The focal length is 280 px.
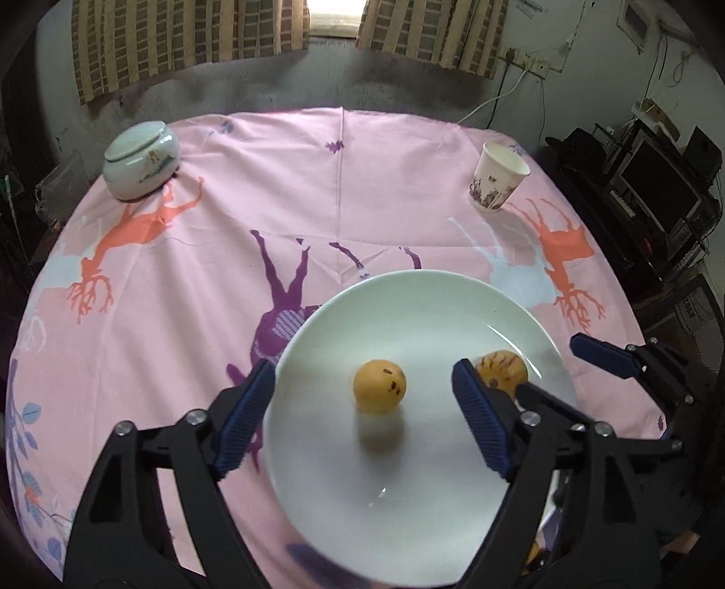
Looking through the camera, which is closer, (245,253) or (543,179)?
(245,253)

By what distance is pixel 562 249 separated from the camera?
0.321 metres

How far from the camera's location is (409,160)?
1.292 feet

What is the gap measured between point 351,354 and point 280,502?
0.122 metres

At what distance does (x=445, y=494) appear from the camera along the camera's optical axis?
16.0 cm

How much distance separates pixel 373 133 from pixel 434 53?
0.477m

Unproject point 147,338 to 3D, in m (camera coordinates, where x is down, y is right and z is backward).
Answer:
(0.047, -0.197, -0.196)

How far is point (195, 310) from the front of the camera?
0.213 meters

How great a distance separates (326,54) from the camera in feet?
2.208

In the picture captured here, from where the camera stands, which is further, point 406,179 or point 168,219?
point 406,179

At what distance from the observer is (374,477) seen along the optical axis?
164mm

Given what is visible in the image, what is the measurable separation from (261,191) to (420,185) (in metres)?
0.213

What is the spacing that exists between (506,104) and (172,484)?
4.361ft

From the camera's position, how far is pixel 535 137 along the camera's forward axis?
930 mm

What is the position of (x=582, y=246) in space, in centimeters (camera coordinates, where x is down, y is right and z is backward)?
(-6.3, 34.2, -33.0)

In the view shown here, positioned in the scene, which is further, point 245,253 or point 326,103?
point 326,103

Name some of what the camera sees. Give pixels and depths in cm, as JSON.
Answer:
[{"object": "white plate", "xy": [407, 521], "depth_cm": 14.6}, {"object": "pale ceramic lidded jar", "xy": [140, 160], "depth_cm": 25.9}, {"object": "round orange fruit", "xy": [379, 386], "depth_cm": 17.0}, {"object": "pink deer-print tablecloth", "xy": [272, 190], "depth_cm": 32.4}]

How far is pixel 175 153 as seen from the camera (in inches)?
12.22
